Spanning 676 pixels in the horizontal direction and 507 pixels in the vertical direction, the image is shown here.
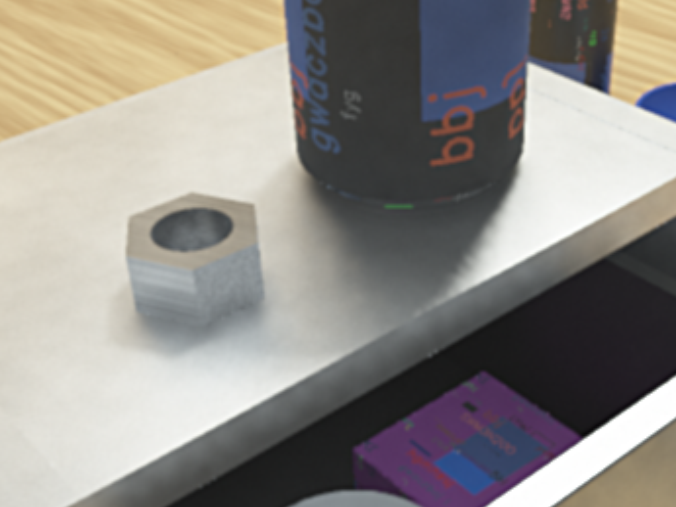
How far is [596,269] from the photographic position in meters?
0.436

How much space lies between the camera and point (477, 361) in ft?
1.727

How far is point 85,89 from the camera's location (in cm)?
87.2

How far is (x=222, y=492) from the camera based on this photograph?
1.576ft

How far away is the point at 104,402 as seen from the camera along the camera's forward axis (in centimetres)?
30.9

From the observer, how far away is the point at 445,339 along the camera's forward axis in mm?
347
